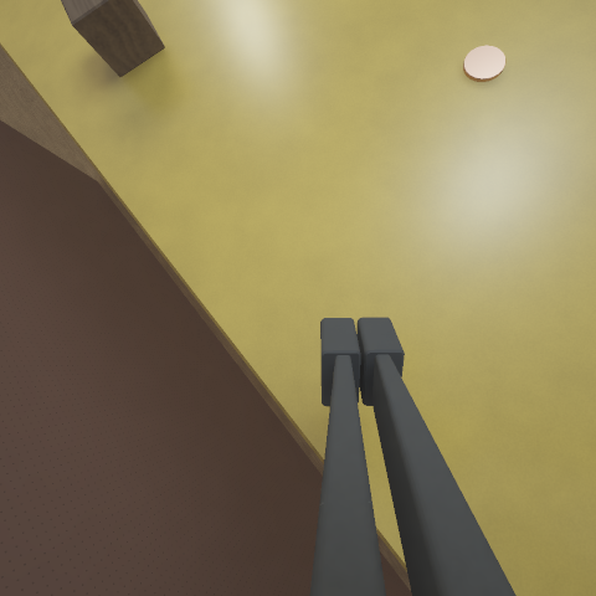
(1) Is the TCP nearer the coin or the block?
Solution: The coin.
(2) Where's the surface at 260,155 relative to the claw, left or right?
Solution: Left.
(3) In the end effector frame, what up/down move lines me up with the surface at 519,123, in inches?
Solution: 2.5 inches up.
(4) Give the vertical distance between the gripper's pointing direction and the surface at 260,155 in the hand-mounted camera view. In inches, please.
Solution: 2.0 inches up.
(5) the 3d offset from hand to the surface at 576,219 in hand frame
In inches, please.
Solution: 3.8 inches to the right / 1.1 inches up / 2.1 inches forward.
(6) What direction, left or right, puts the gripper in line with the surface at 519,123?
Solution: Right.
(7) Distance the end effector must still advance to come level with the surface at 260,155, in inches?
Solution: About 4.0 inches.
